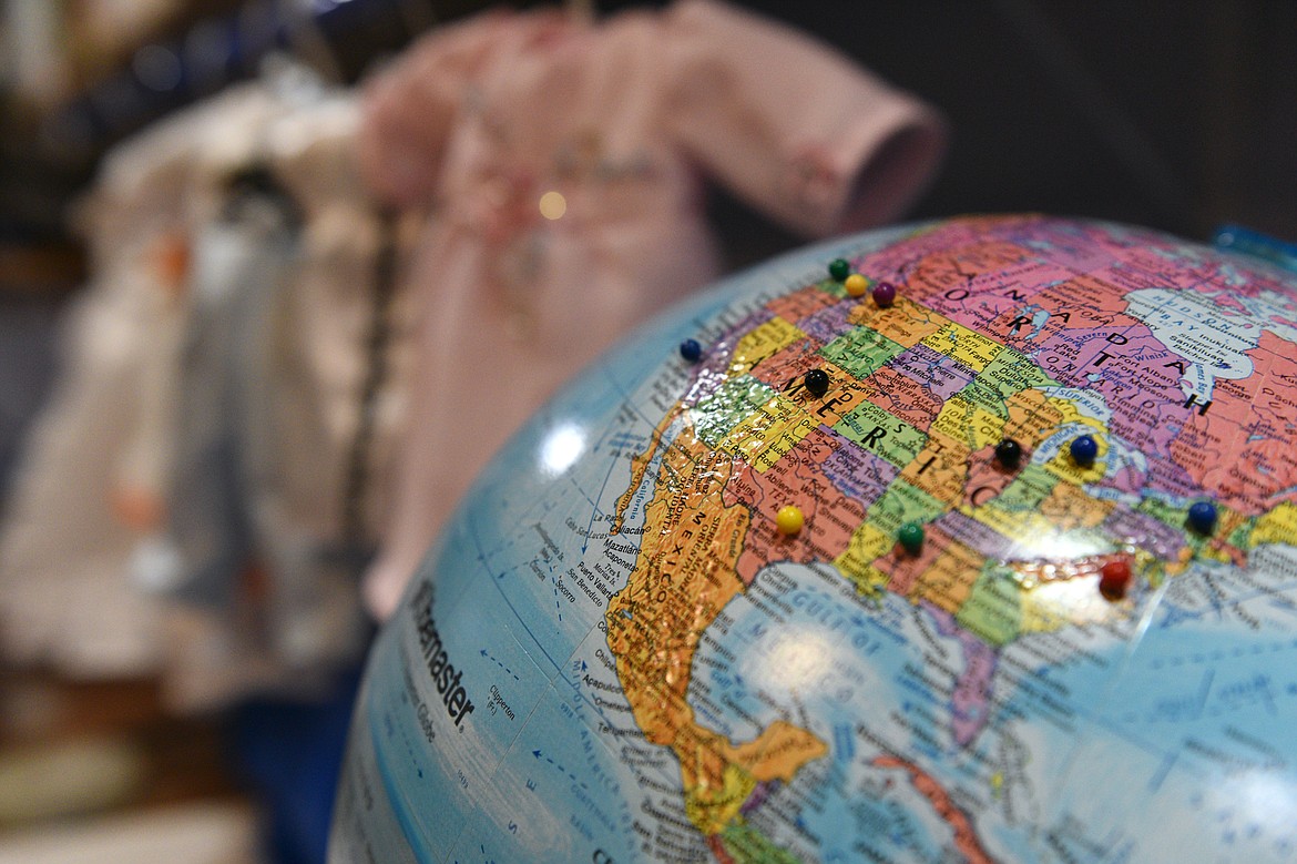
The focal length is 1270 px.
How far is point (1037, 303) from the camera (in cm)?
34.3
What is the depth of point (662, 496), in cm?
33.7
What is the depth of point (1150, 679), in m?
0.298
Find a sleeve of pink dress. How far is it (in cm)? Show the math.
Location: (421, 109)
Edge pixels: (375, 192), (476, 16)
Size in pixels = √((476 − 375)² + (192 − 16)²) = 203 px
Real size ≈ 10.0 cm
Distance = focal length × real size ÷ size in pixels = 1270 × 10.0 ÷ 203 = 62.6 cm
